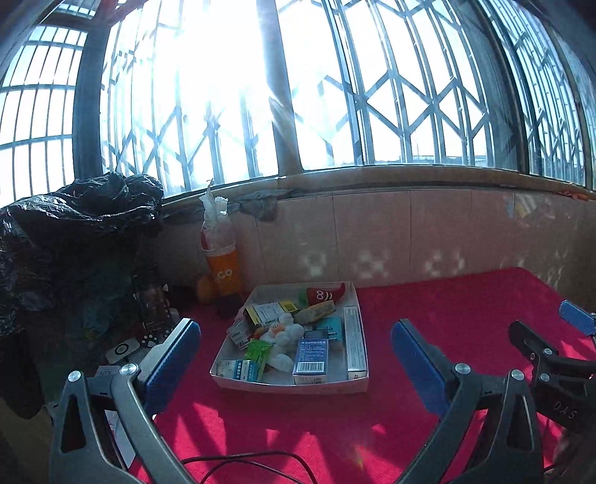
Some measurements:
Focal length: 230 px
* **the red cloth at x=428, y=305 depth value:** 47 cm
* **closer to camera (the orange cup at x=224, y=274 vs the tray at x=363, y=385):** the tray
* **the point at x=326, y=107 distance from lens:** 61 cm
* **sensor-to-point at x=162, y=75 distance:** 61 cm
* **d(the red cloth at x=428, y=305, the tray at x=363, y=385):** 29 cm
* **Euclidean distance the point at x=419, y=402 to the orange cup at x=224, y=274:** 49 cm
* **the point at x=149, y=188 depth:** 54 cm
* **estimated depth of the point at x=247, y=419:** 27 cm
